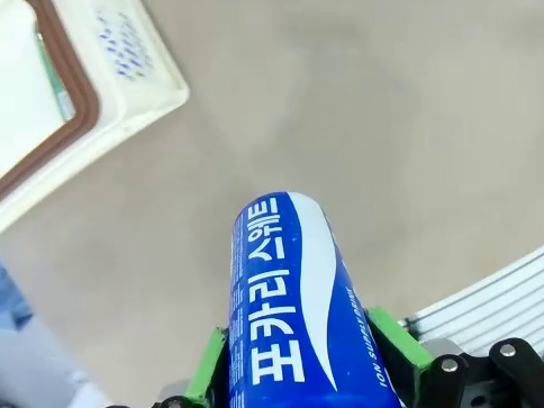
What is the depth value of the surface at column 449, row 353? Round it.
Its depth is about 0.11 m.

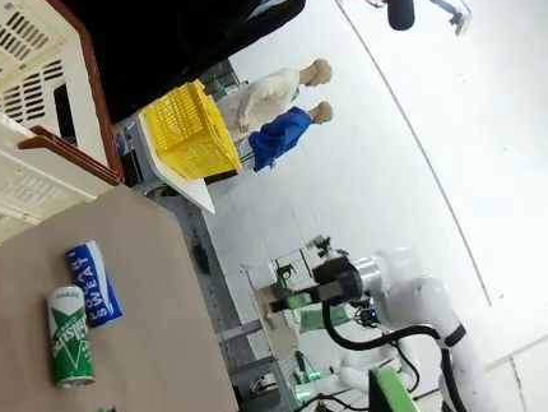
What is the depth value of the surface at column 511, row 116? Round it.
Its depth is about 3.73 m.

